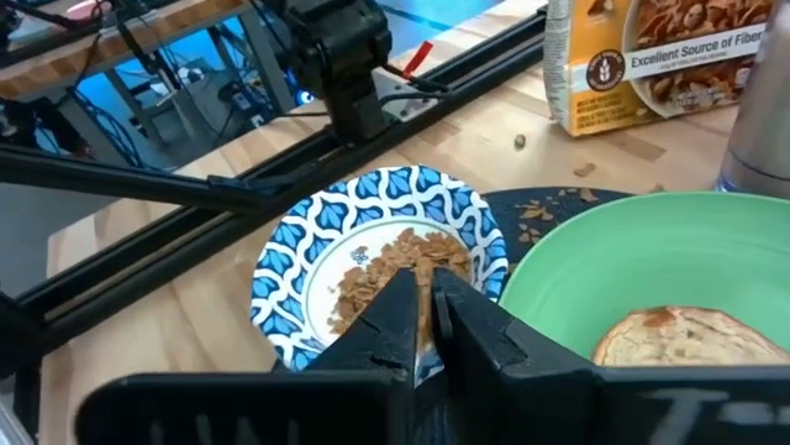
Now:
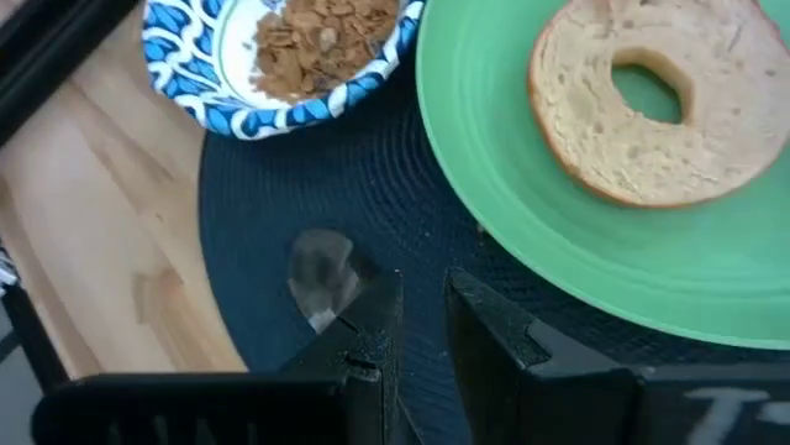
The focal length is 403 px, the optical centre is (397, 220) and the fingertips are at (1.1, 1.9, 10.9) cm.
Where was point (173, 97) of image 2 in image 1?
[267, 334]
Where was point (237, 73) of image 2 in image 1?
[319, 313]
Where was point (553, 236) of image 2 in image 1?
out of view
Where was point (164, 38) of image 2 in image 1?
[271, 278]
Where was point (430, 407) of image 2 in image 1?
out of view
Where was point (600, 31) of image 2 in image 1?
[654, 353]
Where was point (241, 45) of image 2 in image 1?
[326, 288]
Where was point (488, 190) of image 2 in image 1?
out of view
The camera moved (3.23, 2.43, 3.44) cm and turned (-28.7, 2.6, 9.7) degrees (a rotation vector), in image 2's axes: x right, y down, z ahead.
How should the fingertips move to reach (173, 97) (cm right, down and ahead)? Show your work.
In image 1: (267, 334)
Lens distortion: small
Corrected for the turn = (267, 334) rotated by (28.7, -2.6, -9.7) degrees = (254, 151)
Shift in x = 254 − 173 = 81 px
Pixels from centre = 254 − 397 = -143 px
Depth = (focal length × move right − pixels from centre × move ahead) ÷ shift = (403 × 3.23 − (-143) × 3.44) ÷ 81 = (1301.69 − (-491.92)) ÷ 81 = 1793.61 ÷ 81 = 22.1 cm
Right of the camera ≈ -12.4 cm
Down from the camera ≈ -6.9 cm
From the fingertips = (right, down, depth) − fingertips = (-12.4, -6.9, 22.1) − (1.1, 1.9, 10.9) = (-13.5, -8.8, 11.2) cm
Between the fingers? no
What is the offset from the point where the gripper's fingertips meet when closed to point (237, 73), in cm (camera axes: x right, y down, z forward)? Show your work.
In image 1: (319, 313)
Lens distortion: small
Corrected for the turn = (319, 313) rotated by (28.7, -2.6, -9.7) degrees = (299, 121)
Shift in x = 299 − 237 = 62 px
Pixels from centre = 299 − 397 = -98 px
Depth = (focal length × move right − pixels from centre × move ahead) ÷ shift = (403 × 3.23 − (-98) × 3.44) ÷ 62 = (1301.69 − (-337.12)) ÷ 62 = 1638.81 ÷ 62 = 26.4 cm
Right of the camera ≈ -10.6 cm
Down from the camera ≈ -9.8 cm
From the fingertips = (right, down, depth) − fingertips = (-10.6, -9.8, 26.4) − (1.1, 1.9, 10.9) = (-11.7, -11.7, 15.5) cm
Between the fingers? no
